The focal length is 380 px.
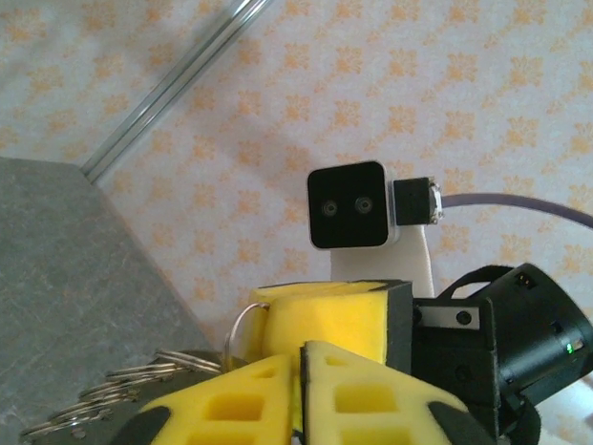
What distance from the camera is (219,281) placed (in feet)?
2.441

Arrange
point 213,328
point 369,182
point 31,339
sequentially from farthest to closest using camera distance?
point 213,328 > point 31,339 > point 369,182

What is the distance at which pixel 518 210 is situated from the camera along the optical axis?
61.0 cm

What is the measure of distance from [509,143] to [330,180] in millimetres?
543

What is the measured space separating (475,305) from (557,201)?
56.1cm

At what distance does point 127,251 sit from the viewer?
694 millimetres

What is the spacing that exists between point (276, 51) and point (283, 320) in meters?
0.683

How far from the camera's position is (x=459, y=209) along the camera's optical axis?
631mm

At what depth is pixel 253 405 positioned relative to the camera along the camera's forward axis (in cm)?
6.6

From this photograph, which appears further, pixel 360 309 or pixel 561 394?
pixel 561 394

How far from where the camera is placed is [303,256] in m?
0.700

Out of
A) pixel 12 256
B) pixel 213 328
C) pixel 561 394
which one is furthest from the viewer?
pixel 213 328

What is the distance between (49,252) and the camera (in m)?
0.546

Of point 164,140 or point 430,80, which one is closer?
point 430,80

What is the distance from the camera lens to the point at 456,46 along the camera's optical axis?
61.6cm

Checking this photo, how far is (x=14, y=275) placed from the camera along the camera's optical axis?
479 mm

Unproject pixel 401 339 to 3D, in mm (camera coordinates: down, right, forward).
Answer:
(38, 34, 122)

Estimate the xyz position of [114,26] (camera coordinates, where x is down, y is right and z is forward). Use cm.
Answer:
(-28.9, -26.9, 54.6)

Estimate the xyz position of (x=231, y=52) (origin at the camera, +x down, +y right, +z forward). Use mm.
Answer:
(-323, -123, 707)

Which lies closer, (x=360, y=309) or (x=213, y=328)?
(x=360, y=309)

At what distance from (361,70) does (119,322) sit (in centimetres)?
57.3

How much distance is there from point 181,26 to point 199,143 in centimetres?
20.7

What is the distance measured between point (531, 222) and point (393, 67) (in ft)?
1.128
